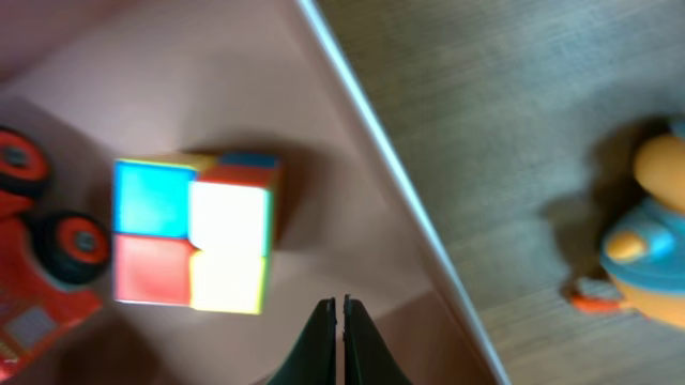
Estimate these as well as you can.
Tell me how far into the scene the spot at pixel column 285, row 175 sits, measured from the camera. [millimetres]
169
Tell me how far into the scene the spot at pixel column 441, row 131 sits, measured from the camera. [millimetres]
169
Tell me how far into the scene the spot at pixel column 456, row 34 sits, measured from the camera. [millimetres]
159
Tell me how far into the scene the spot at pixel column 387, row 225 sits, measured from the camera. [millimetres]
179
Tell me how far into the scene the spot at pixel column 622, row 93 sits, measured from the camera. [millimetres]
170
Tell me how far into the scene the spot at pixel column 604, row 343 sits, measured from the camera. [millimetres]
205
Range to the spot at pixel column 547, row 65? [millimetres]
165
